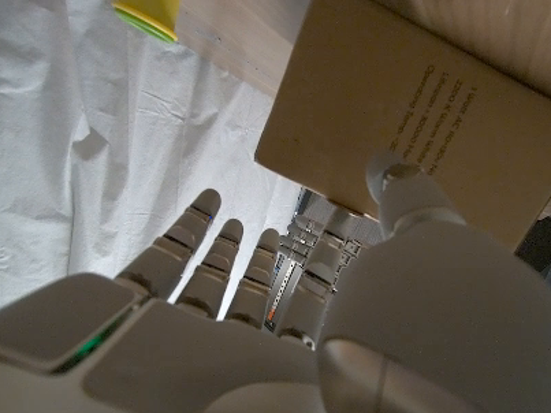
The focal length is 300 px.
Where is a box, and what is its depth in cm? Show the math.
Pixel: (383, 90)
Endpoints: (287, 67), (547, 200)
Size in pixels = sqrt((547 - 287)**2 + (200 - 67)**2) = 292 px
Actual size ~ 14.9 cm
Depth = focal length * actual size / size in pixels = 300 * 14.9 / 292 = 15.3 cm
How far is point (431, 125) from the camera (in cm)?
15.4
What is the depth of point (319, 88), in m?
0.154
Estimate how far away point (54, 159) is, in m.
0.594
